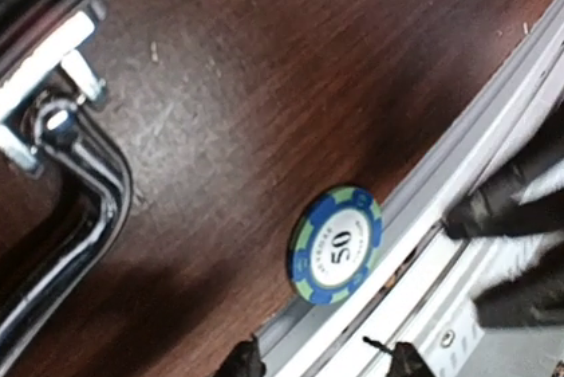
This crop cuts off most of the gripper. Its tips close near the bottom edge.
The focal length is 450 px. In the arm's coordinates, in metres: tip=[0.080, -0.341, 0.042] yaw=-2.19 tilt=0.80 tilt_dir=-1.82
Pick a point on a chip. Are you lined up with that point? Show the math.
Chip: pixel (334, 243)
Where the gripper would land, going straight down: (237, 302)
Gap right in the picture: about 0.034 m
Gap up in the picture: about 0.009 m
Picture right, in the arm's axes = (cos(yaw), sin(yaw)) = (cos(-2.19), sin(-2.19)) = (-0.580, -0.814)
Picture up, in the arm's axes = (-sin(yaw), cos(yaw)) = (0.814, -0.580)
Move = gap right * picture right + gap up * picture up = 0.034 * (-0.580, -0.814) + 0.009 * (0.814, -0.580) = (-0.012, -0.033) m
Goal = tip + move = (0.080, -0.341) + (-0.012, -0.033) = (0.068, -0.374) m
Length of the move = sqrt((-0.012)^2 + (-0.033)^2) = 0.035 m
Lined up (within 0.02 m)? 0.035 >= 0.02, so no
